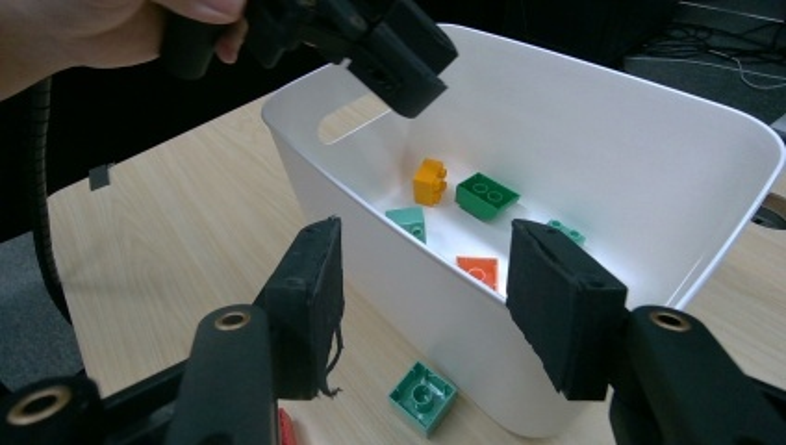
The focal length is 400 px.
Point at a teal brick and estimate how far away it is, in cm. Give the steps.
Location: (423, 395)
Edge pixels: (407, 416), (440, 376)
Span in the image = √((440 - 407)² + (416 - 376)²) = 52 px
Actual span ≈ 3.2 cm
Distance from the camera = focal length · actual span / span in the image = 400 · 3.2 / 52 = 24.6 cm
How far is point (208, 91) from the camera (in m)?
0.865
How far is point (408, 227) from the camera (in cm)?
33.3
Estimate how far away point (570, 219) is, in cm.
33.5
